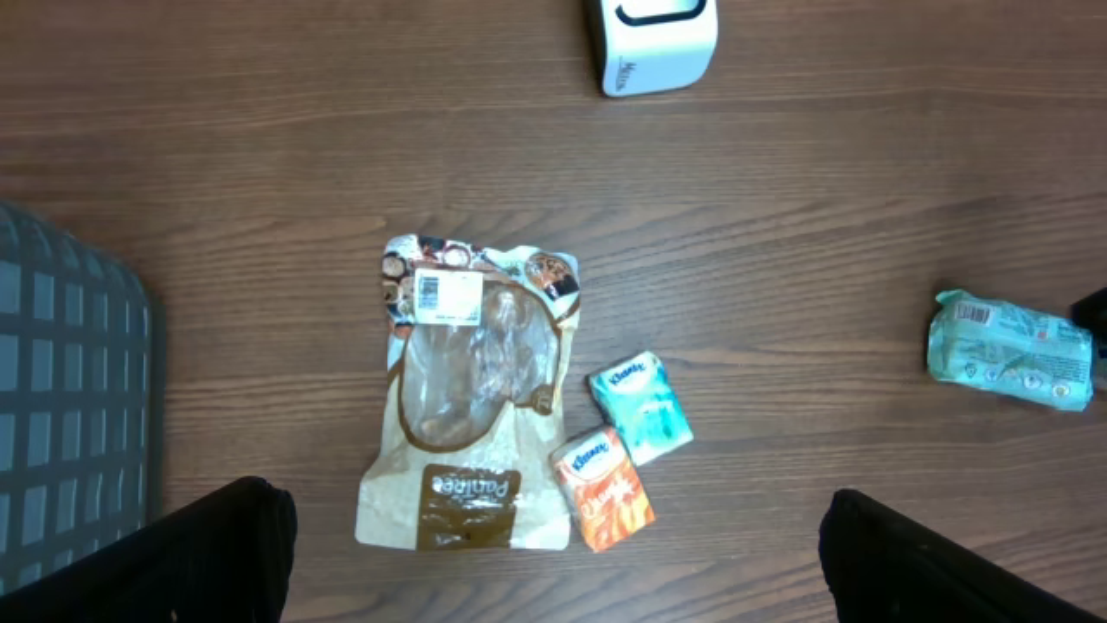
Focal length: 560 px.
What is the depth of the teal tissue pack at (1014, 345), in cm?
45.3
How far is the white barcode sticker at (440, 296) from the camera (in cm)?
39.9
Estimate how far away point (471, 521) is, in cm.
40.1
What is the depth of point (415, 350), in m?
0.416
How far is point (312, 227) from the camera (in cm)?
44.2
